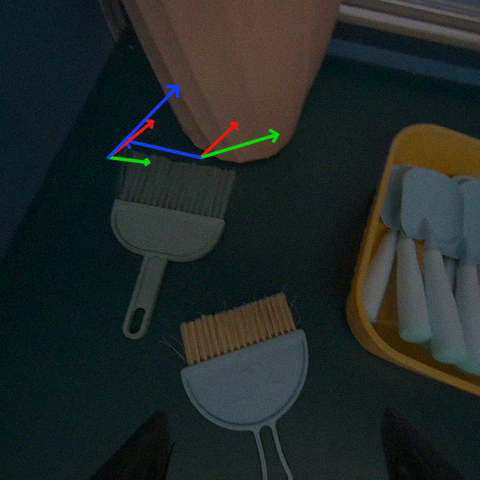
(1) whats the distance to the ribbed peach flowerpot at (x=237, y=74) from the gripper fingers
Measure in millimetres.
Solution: Looks like 222 millimeters.
